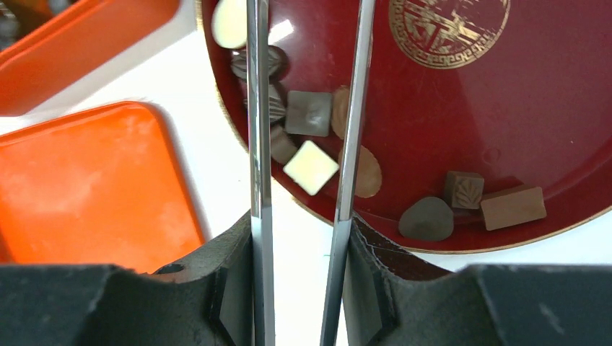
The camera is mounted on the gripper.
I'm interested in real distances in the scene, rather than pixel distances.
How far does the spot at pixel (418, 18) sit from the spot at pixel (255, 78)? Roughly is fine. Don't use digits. Fifteen centimetres.
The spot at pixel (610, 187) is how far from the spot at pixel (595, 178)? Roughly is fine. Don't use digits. One centimetre.
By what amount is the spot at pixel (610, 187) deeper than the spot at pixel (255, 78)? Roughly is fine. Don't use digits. Nine centimetres.
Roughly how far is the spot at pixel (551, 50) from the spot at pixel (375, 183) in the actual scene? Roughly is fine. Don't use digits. Thirteen centimetres.
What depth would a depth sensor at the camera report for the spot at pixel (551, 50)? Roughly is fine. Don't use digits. Nineteen centimetres.
